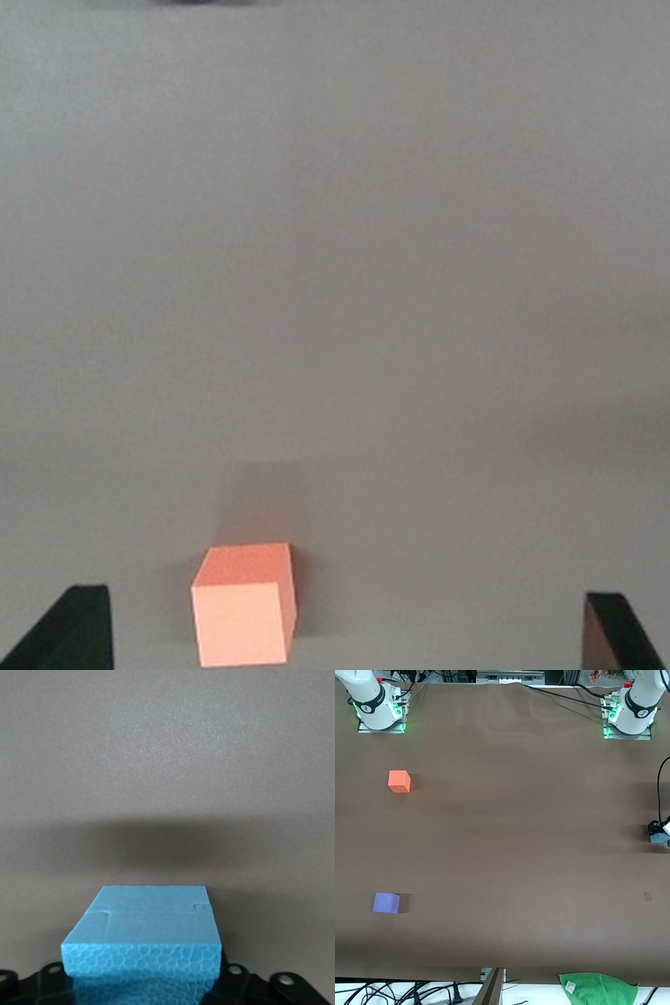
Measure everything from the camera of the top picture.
| the orange block at column 241, row 602 est. width | 71 millimetres |
| the orange block at column 241, row 602 depth value | 551 millimetres |
